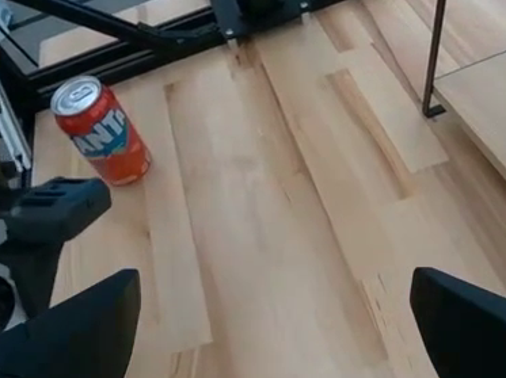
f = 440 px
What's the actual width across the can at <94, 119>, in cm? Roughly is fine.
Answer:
6 cm
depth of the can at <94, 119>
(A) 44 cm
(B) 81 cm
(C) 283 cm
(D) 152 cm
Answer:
A
